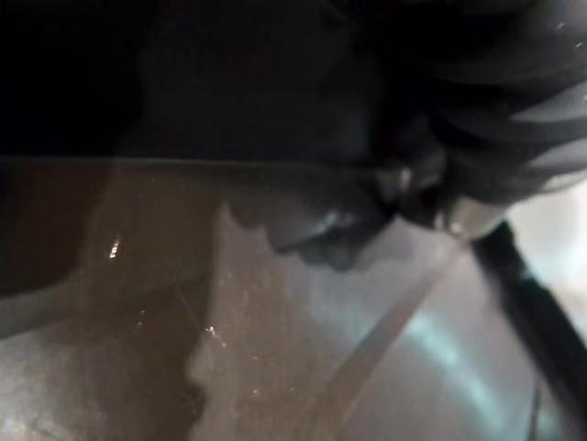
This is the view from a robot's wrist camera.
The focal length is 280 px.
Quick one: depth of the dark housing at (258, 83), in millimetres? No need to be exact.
92
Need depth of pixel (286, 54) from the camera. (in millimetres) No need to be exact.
93
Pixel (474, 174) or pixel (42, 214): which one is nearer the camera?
pixel (42, 214)
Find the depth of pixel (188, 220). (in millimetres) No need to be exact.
87
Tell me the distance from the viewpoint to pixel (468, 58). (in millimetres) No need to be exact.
89
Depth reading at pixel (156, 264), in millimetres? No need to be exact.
78
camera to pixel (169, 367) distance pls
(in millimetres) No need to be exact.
73
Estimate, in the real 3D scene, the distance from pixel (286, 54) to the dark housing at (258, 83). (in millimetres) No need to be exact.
14
